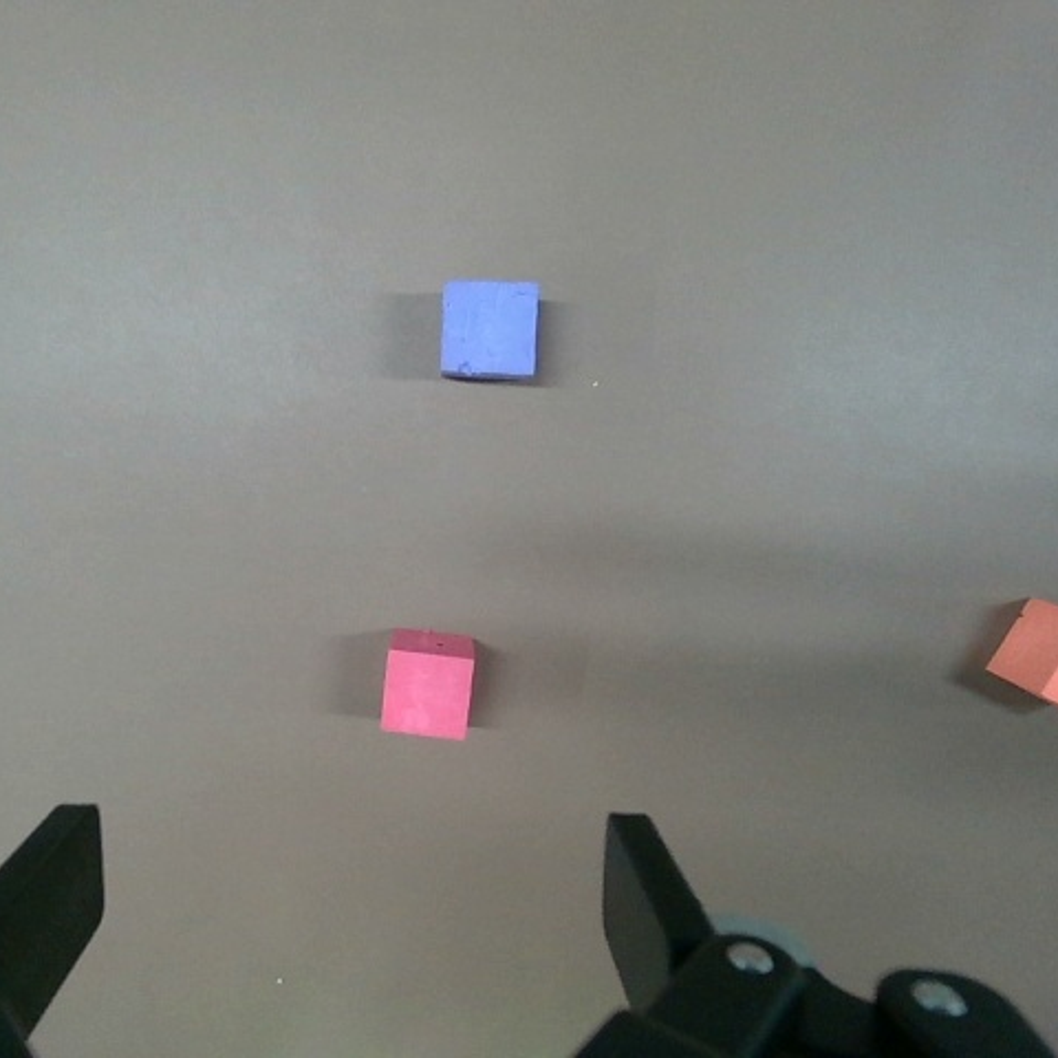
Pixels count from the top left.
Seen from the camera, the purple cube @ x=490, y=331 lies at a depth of 55.3 cm.
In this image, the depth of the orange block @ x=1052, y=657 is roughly 58.1 cm.
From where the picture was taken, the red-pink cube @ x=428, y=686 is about 59.3 cm away.
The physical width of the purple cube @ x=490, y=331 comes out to 6.3 cm.
